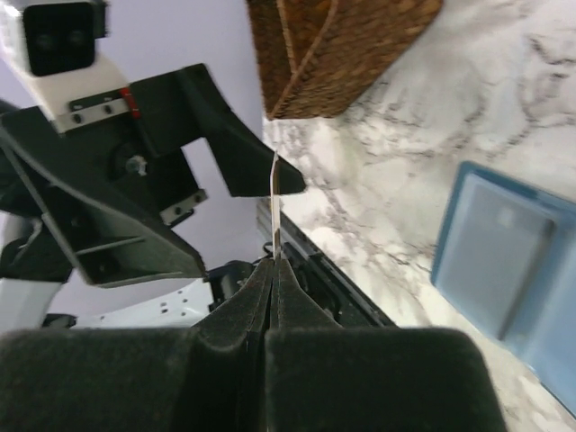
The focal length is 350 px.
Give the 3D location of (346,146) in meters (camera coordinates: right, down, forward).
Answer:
(0.062, -0.079, 0.391)

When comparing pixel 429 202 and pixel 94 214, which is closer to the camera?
pixel 94 214

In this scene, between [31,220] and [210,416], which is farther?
[31,220]

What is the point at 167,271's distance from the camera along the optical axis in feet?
0.595

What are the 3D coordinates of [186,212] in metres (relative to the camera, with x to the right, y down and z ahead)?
(-0.077, -0.004, 0.261)

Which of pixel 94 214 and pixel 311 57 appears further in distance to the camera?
pixel 311 57

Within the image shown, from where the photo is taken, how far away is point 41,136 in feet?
0.567

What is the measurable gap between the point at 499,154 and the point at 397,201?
0.365 ft

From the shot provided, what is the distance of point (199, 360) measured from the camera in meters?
0.038

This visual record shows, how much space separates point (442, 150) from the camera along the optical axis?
10.22 inches

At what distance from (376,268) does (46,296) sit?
32.8 centimetres

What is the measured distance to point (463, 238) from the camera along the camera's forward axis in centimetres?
23.8

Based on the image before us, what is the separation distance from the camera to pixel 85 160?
0.591 feet

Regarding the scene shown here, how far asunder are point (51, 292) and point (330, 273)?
1.038ft

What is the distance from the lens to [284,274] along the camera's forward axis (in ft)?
0.384

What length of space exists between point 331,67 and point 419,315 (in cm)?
22.4

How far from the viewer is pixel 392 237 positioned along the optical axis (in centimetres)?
33.3
